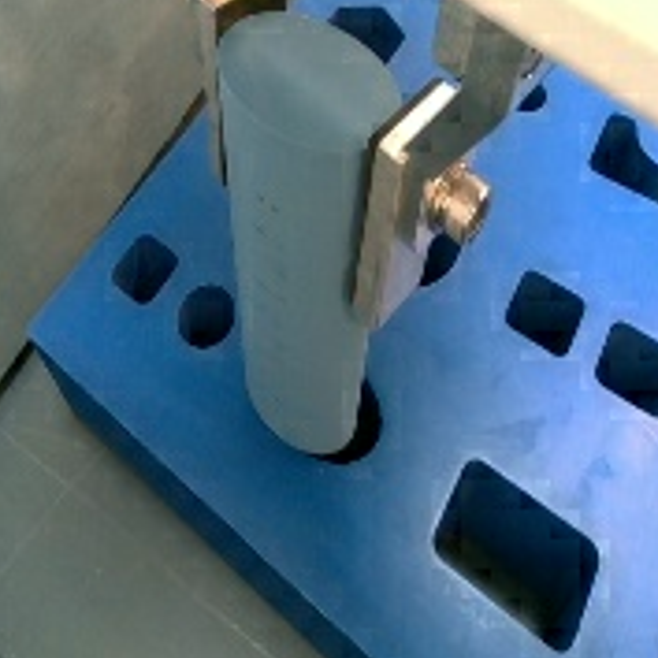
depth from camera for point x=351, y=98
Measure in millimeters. 125 mm
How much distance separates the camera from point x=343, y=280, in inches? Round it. 6 in
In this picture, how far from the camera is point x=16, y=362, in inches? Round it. 11 in
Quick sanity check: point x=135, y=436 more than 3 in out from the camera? yes
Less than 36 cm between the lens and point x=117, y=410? yes
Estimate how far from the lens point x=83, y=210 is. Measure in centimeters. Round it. 29 cm
